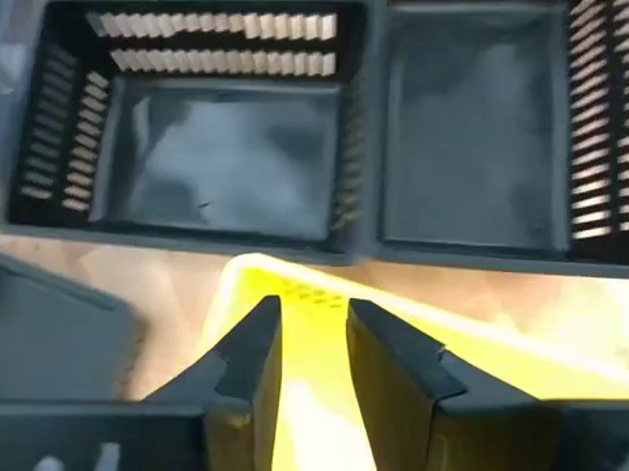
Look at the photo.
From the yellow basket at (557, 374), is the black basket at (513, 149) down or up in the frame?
Up

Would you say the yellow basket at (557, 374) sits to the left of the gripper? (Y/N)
N

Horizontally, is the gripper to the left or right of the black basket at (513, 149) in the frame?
Left

